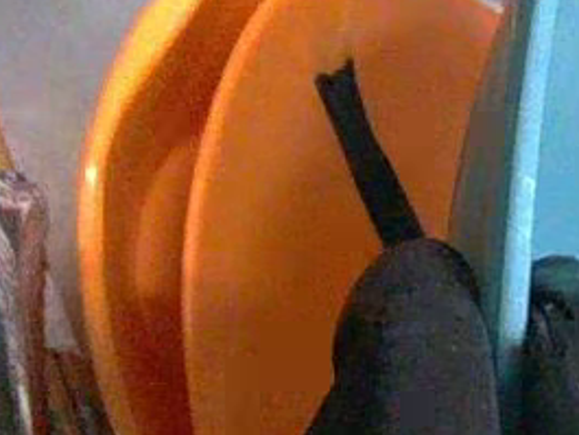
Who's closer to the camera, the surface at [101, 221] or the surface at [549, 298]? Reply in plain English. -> The surface at [549, 298] is closest.
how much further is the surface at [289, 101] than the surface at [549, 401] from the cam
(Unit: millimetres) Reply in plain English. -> Something like 129 millimeters.
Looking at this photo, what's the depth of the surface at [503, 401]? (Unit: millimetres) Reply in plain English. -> The camera is 77 millimeters from the surface at [503, 401].
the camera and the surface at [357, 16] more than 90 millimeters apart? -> yep
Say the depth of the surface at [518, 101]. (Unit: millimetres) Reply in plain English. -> The depth is 76 millimeters.
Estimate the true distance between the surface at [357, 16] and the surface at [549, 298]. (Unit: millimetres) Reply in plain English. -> Best guess: 156 millimeters.
